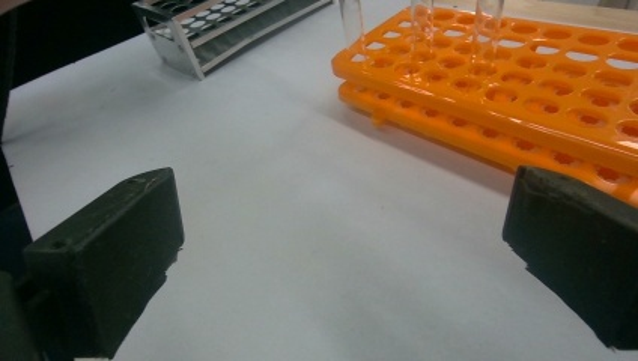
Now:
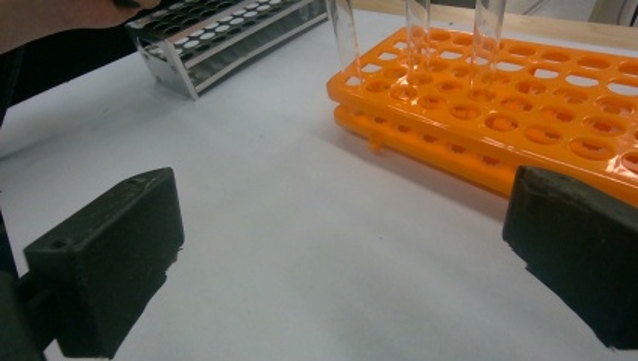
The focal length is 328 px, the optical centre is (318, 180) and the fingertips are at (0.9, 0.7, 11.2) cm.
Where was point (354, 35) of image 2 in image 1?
[360, 15]
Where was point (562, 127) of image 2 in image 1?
[560, 98]
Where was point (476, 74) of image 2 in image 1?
[478, 51]
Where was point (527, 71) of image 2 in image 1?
[528, 48]
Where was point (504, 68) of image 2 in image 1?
[506, 45]
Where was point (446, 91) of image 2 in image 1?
[448, 66]
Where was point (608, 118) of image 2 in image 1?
[605, 90]
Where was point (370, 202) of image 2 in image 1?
[373, 174]
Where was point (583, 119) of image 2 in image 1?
[580, 91]
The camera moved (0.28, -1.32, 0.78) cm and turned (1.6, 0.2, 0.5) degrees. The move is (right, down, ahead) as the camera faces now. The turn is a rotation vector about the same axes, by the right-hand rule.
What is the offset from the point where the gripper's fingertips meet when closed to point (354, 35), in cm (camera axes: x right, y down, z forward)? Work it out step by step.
Match in image 1: (360, 15)
Lens distortion: small
Without the rotation = (360, 15) rotated by (-1.6, -0.2, -0.5) degrees = (357, 26)
Shift in y = 26 - 35 = -9 px, too small to triangulate
Depth by eye ≈ 23.1 cm
Right of the camera = (x - centre x) * depth / focal length = (354 - 318) * 23.1 / 328 = 2.5 cm
Down from the camera = (y - centre y) * depth / focal length = (35 - 180) * 23.1 / 328 = -10.2 cm
Offset = (right, down, depth) - fingertips = (2.5, -10.2, 23.1) - (0.9, 0.7, 11.2) = (1.6, -10.9, 11.9) cm
If I closed now, would that point be between the fingertips? no
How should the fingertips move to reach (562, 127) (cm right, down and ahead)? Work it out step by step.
Match in image 1: (560, 98)
Lens distortion: small
Without the rotation = (560, 98) rotated by (-1.6, -0.2, -0.5) degrees = (556, 106)
Shift in y = 106 - 127 = -21 px
Pixels from centre = 106 - 180 = -74 px
Depth = (focal length * move down - pixels from centre * move ahead) / shift = (328 * (-1.32) - (-74) * 0.78) / (-21) = (-432.96 - (-57.72)) / (-21) = -375.24 / (-21) = 17.9 cm
Right of the camera = (x - centre x) * depth / focal length = (562 - 318) * 17.9 / 328 = 13.3 cm
Down from the camera = (y - centre y) * depth / focal length = (127 - 180) * 17.9 / 328 = -2.9 cm
Offset = (right, down, depth) - fingertips = (13.3, -2.9, 17.9) - (0.9, 0.7, 11.2) = (12.4, -3.6, 6.7) cm
If I closed now, would that point be between the fingertips? no
